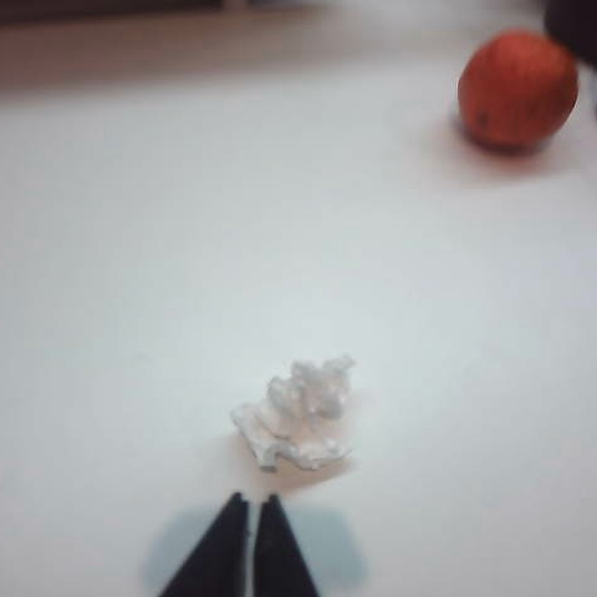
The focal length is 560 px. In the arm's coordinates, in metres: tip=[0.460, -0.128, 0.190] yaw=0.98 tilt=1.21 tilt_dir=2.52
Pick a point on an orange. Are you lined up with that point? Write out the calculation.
Orange: at (519, 81)
Going straight down, the gripper lands: below the picture
Offset right in the picture ≈ 0.143 m
Offset up in the picture ≈ 0.303 m
Picture right, in the arm's axes = (cos(yaw), sin(yaw)) = (cos(0.98), sin(0.98)) = (0.557, 0.830)
Picture up, in the arm's axes = (-sin(yaw), cos(yaw)) = (-0.830, 0.557)
Move = offset right · picture right + offset up · picture up = 0.143 · (0.557, 0.830) + 0.303 · (-0.830, 0.557) = (-0.172, 0.287) m
Target = tip + move = (0.460, -0.128) + (-0.172, 0.287) = (0.288, 0.159) m
Distance to move = √((-0.172)² + 0.287²) = 0.335 m
Lined up (within 0.02 m)? 0.335 ≥ 0.02, so no
